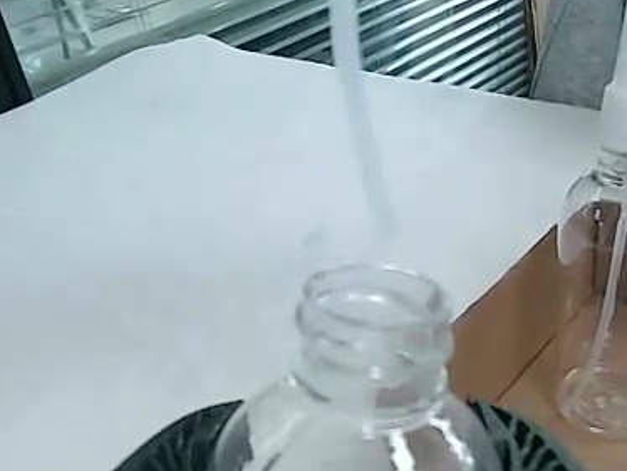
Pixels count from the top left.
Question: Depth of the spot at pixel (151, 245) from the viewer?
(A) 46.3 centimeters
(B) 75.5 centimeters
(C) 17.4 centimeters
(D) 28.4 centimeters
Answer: A

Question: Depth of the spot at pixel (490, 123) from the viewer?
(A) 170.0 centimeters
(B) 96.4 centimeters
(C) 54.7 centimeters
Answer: C

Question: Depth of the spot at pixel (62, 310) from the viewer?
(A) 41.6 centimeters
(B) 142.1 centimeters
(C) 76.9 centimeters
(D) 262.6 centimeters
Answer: A

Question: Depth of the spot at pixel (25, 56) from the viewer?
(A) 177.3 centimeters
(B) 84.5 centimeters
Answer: B

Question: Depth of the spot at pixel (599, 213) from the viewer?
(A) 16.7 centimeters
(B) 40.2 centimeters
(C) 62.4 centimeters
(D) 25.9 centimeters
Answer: D

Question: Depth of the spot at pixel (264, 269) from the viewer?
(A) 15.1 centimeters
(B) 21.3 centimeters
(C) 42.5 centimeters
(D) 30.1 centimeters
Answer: C

